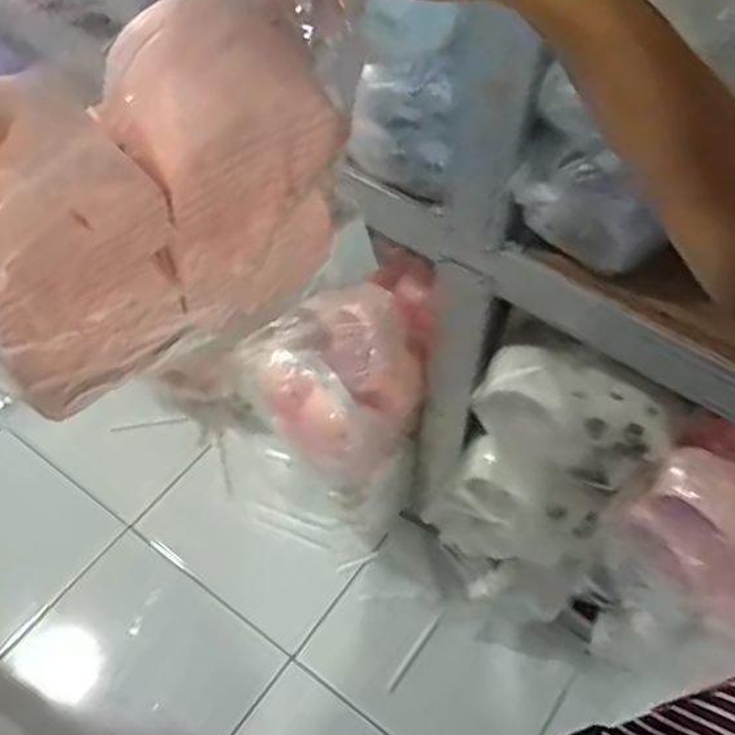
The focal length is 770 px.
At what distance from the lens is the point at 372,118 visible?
0.765 meters

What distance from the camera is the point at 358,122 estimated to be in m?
0.773

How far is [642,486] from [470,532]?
0.921 ft

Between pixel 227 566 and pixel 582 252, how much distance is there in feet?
3.160

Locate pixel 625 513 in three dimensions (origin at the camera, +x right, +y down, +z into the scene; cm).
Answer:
(30.7, 17.4, 91.6)

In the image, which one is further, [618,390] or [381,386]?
[381,386]

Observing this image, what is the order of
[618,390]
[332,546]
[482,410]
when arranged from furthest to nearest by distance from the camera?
[332,546]
[482,410]
[618,390]

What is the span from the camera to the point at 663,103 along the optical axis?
27.5cm

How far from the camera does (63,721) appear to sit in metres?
1.174

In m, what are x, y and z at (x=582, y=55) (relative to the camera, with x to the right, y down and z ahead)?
(0.077, -0.111, 0.272)

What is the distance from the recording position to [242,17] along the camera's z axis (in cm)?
27.5

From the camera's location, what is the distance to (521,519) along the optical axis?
3.394 feet

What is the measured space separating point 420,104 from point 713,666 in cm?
77.1

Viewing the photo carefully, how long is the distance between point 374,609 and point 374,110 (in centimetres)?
89.2

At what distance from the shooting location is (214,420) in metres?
1.606

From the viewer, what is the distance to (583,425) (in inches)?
33.59

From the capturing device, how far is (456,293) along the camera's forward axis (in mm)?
1025

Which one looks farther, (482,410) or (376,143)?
(482,410)

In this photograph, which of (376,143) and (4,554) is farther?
(4,554)

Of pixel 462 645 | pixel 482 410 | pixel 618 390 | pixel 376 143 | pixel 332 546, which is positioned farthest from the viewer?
pixel 332 546

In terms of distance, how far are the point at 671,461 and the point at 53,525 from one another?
112.8 cm

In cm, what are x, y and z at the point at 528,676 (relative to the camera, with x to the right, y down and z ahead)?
(26.3, 50.5, 126.1)

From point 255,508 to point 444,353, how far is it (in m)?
0.557
